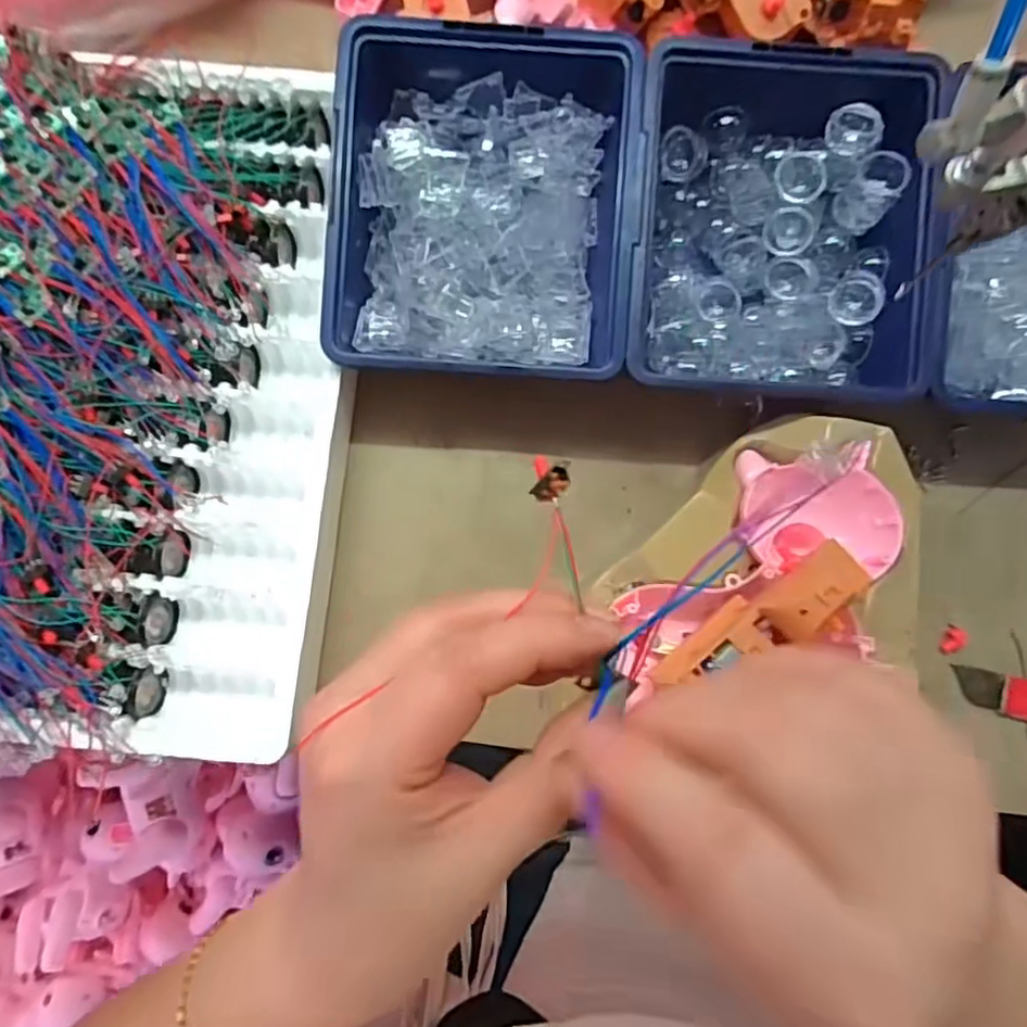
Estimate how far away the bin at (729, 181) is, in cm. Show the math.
Opposite edges: (788, 45), (788, 396)
Physical span ≈ 17.9 cm
Apparent span = 396 − 45 = 351 px
Focal length ≈ 660 px
Distance from the camera = focal length × physical span / apparent span = 660 × 17.9 / 351 = 33.7 cm
